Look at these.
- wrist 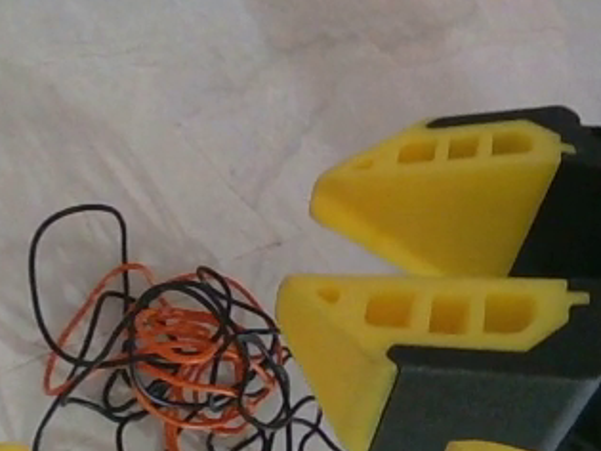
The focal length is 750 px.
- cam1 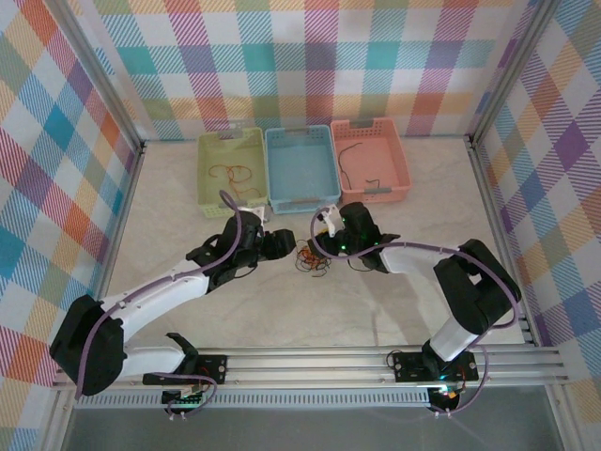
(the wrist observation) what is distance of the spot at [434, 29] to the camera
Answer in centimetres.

37.5 centimeters.

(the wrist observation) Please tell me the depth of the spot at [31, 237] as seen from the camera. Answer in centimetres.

22.1 centimeters.

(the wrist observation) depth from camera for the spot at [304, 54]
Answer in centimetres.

31.3 centimeters.

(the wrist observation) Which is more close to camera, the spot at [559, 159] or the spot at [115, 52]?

The spot at [559, 159].

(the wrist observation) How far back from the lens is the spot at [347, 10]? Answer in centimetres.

33.7 centimeters.

